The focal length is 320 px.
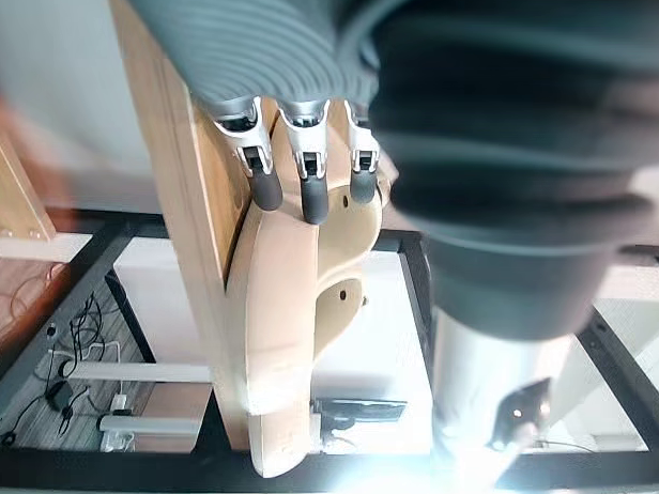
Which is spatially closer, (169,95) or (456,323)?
(456,323)

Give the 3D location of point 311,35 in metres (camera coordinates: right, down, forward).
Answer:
(-0.003, -0.036, 0.056)

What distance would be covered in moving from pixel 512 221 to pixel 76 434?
150.4 cm

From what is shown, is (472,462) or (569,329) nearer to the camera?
(569,329)

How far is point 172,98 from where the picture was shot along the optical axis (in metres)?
0.081

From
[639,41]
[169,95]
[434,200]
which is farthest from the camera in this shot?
[169,95]

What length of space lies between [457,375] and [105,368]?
1.286m

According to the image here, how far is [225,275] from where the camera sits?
0.118m

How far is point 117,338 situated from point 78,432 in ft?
1.098

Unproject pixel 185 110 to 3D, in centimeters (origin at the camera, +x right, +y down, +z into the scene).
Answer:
(-3.6, -3.4, 8.3)

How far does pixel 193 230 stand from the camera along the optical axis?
0.344 feet

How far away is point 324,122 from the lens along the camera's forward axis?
9.1cm

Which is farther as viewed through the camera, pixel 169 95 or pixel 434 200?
pixel 169 95

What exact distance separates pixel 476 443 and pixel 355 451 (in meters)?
0.128

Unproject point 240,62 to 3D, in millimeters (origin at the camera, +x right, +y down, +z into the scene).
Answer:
(-17, -35, 64)

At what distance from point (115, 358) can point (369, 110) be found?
1.560m

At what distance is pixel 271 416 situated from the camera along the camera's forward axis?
0.137m

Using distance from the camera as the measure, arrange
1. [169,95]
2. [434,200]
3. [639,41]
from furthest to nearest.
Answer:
1. [169,95]
2. [434,200]
3. [639,41]

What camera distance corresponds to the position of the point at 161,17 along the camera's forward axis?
0.186 feet

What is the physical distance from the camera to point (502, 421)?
0.067 metres

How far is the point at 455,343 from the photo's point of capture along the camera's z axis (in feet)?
0.202

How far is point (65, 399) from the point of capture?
40.37 inches

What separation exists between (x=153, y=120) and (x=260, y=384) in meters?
0.097
